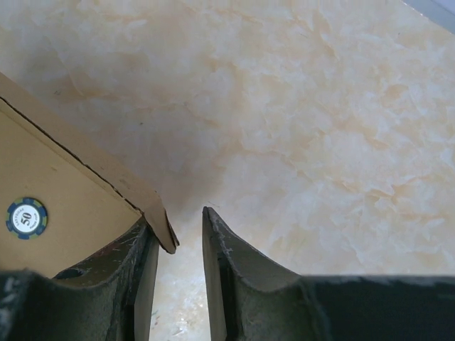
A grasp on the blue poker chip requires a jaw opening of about 39 millimetres.
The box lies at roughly 297 millimetres from the camera.
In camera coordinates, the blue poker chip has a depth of 293 millimetres.
